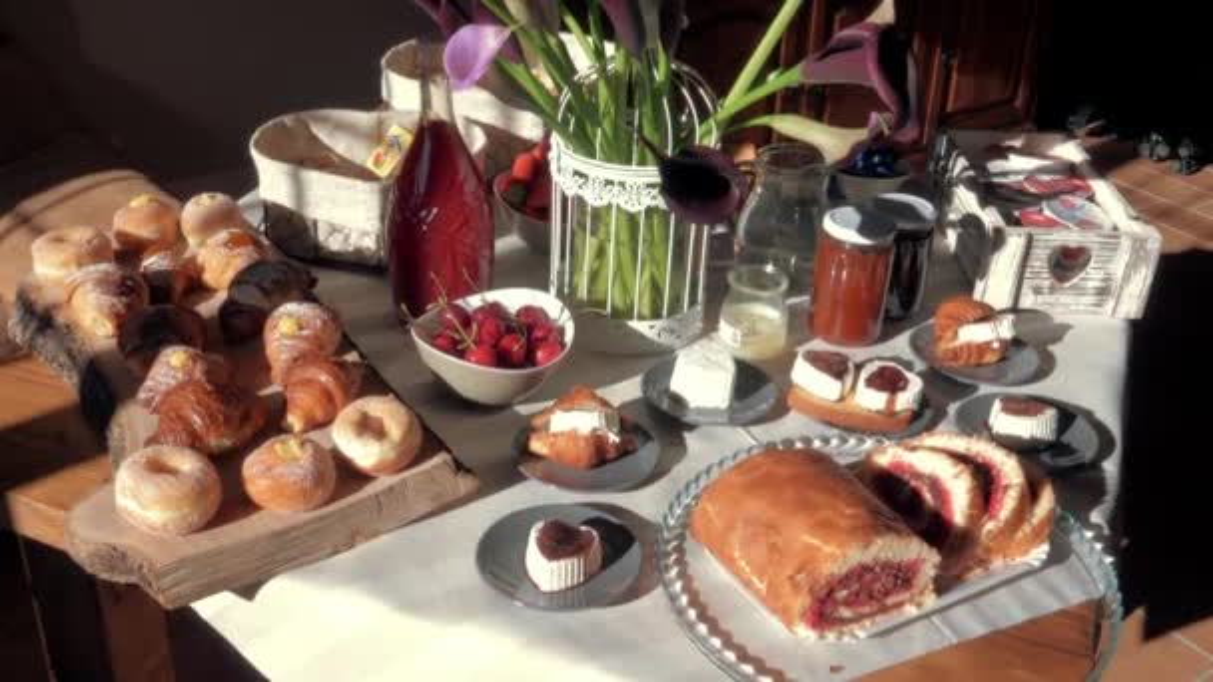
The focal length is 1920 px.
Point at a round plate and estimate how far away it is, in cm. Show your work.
Position in the image: (513, 557)
Edge pixels: (477, 555), (639, 561)
Apparent span = sqrt((639 - 477)^2 + (561 - 555)^2) = 162 px
Actual span: about 13.6 cm
Depth = focal length * actual span / apparent span = 1920 * 13.6 / 162 = 161.2 cm
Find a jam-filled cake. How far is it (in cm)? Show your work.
Position in the image: (812, 543)
Edge pixels: (705, 489), (928, 601)
Apparent span = sqrt((928 - 705)^2 + (601 - 489)^2) = 250 px
Actual span: about 20.3 cm
Depth = focal length * actual span / apparent span = 1920 * 20.3 / 250 = 155.9 cm
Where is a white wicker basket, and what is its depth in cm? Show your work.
Position in the image: (330, 182)
Edge pixels: (266, 214), (469, 122)
Apparent span = sqrt((469 - 266)^2 + (214 - 122)^2) = 223 px
Actual span: about 23.1 cm
Depth = focal length * actual span / apparent span = 1920 * 23.1 / 223 = 198.9 cm
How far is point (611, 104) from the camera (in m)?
1.785
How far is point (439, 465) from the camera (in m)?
1.652
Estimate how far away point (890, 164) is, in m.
2.110
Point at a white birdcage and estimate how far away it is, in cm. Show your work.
Position in the image: (629, 238)
Edge pixels: (621, 353), (673, 64)
Apparent span = sqrt((673 - 621)^2 + (353 - 64)^2) = 294 px
Actual span: about 28.5 cm
Depth = focal length * actual span / apparent span = 1920 * 28.5 / 294 = 186.1 cm
